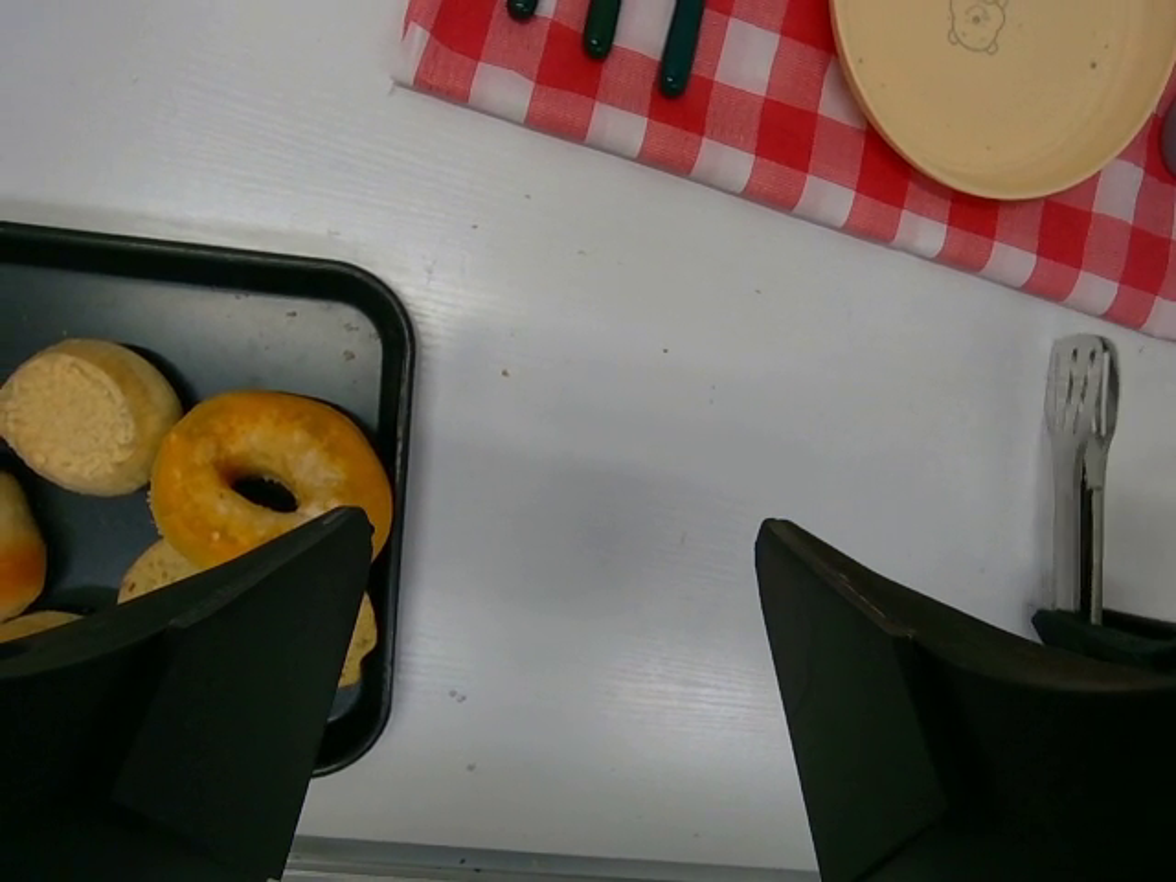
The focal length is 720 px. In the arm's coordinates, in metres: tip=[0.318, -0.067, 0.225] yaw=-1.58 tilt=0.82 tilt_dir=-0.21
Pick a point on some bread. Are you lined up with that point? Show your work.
Bread: at (87, 412)
Where the gripper would land if lowered straight down: (487, 447)
Offset right in the picture: about -0.161 m
Offset up in the picture: about 0.018 m
Picture right, in the arm's axes = (cos(yaw), sin(yaw)) = (cos(-1.58), sin(-1.58)) = (-0.009, -1.000)
Picture up, in the arm's axes = (-sin(yaw), cos(yaw)) = (1.000, -0.009)
Move = offset right * picture right + offset up * picture up = -0.161 * (-0.009, -1.000) + 0.018 * (1.000, -0.009) = (0.019, 0.161) m
Goal = tip + move = (0.318, -0.067) + (0.019, 0.161) = (0.337, 0.094) m
Distance to move = sqrt(0.019^2 + 0.161^2) = 0.162 m
Lined up (within 0.02 m)? 0.162 >= 0.02, so no
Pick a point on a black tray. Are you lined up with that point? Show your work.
Black tray: at (226, 320)
Where the gripper would land if lowered straight down: (487, 447)
Offset right in the picture: about -0.118 m
Offset up in the picture: about 0.058 m
Picture right, in the arm's axes = (cos(yaw), sin(yaw)) = (cos(-1.58), sin(-1.58)) = (-0.009, -1.000)
Picture up, in the arm's axes = (-sin(yaw), cos(yaw)) = (1.000, -0.009)
Move = offset right * picture right + offset up * picture up = -0.118 * (-0.009, -1.000) + 0.058 * (1.000, -0.009) = (0.059, 0.117) m
Goal = tip + move = (0.318, -0.067) + (0.059, 0.117) = (0.377, 0.050) m
Distance to move = sqrt(0.059^2 + 0.117^2) = 0.131 m
Lined up (within 0.02 m)? 0.131 >= 0.02, so no
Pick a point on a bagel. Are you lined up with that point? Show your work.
Bagel: at (296, 441)
Where the gripper would land if lowered straight down: (487, 447)
Offset right in the picture: about -0.082 m
Offset up in the picture: about 0.005 m
Picture right, in the arm's axes = (cos(yaw), sin(yaw)) = (cos(-1.58), sin(-1.58)) = (-0.009, -1.000)
Picture up, in the arm's axes = (-sin(yaw), cos(yaw)) = (1.000, -0.009)
Move = offset right * picture right + offset up * picture up = -0.082 * (-0.009, -1.000) + 0.005 * (1.000, -0.009) = (0.006, 0.082) m
Goal = tip + move = (0.318, -0.067) + (0.006, 0.082) = (0.324, 0.015) m
Distance to move = sqrt(0.006^2 + 0.082^2) = 0.082 m
Lined up (within 0.02 m)? 0.082 >= 0.02, so no
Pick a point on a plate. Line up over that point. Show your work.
Plate: at (1006, 100)
Where the gripper would land if lowered straight down: (487, 447)
Offset right in the picture: about 0.267 m
Offset up in the picture: about 0.182 m
Picture right, in the arm's axes = (cos(yaw), sin(yaw)) = (cos(-1.58), sin(-1.58)) = (-0.009, -1.000)
Picture up, in the arm's axes = (-sin(yaw), cos(yaw)) = (1.000, -0.009)
Move = offset right * picture right + offset up * picture up = 0.267 * (-0.009, -1.000) + 0.182 * (1.000, -0.009) = (0.180, -0.269) m
Goal = tip + move = (0.318, -0.067) + (0.180, -0.269) = (0.498, -0.336) m
Distance to move = sqrt(0.180^2 + (-0.269)^2) = 0.324 m
Lined up before the move (within 0.02 m)? 0.324 >= 0.02, so no
